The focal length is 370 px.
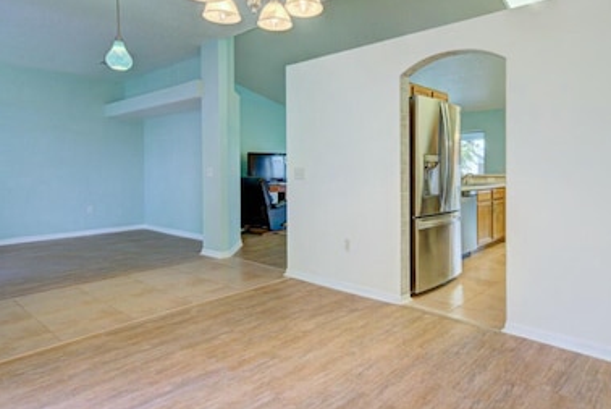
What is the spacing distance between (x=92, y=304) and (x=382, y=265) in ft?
8.72

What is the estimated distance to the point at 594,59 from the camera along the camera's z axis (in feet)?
6.71

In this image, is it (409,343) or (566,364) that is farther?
(409,343)

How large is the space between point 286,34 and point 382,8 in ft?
5.77

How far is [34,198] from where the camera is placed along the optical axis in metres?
7.31

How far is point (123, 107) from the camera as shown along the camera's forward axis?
722 cm

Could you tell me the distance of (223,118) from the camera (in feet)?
17.5

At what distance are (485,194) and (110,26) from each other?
541 centimetres

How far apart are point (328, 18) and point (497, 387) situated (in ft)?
14.3

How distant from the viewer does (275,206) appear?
7.67 m

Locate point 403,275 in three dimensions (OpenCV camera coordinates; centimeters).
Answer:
(92, 62, 335)

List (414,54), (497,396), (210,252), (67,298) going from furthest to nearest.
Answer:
(210,252) > (67,298) > (414,54) > (497,396)

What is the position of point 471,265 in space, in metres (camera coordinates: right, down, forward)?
(2.08, 0.74, 4.44)

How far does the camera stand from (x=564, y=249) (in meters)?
2.32

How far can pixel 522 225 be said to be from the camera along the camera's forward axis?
2.50 metres

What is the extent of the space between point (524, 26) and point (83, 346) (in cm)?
383

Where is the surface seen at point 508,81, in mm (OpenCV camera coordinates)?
(1509, -908, 2465)

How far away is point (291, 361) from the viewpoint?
8.34 ft

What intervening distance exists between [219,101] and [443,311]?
3.93 m

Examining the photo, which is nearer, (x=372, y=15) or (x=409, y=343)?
(x=409, y=343)

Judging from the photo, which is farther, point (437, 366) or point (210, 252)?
point (210, 252)

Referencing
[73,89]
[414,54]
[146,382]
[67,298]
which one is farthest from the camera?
[73,89]

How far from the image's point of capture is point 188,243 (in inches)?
267
